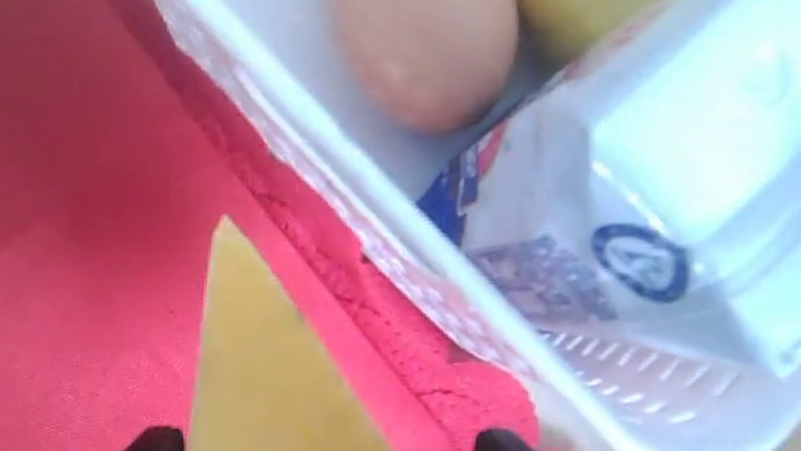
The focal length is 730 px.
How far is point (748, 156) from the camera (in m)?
0.09
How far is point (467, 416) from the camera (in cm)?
19.0
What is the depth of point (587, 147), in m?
0.09
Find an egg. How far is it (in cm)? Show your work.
Location: (424, 22)
Edge pixels: (339, 42), (516, 42)
Apparent size = 516 − 339 = 177 px
Real size ≈ 3.9 cm
Depth = focal length × real size / apparent size = 730 × 3.9 / 177 = 16.1 cm
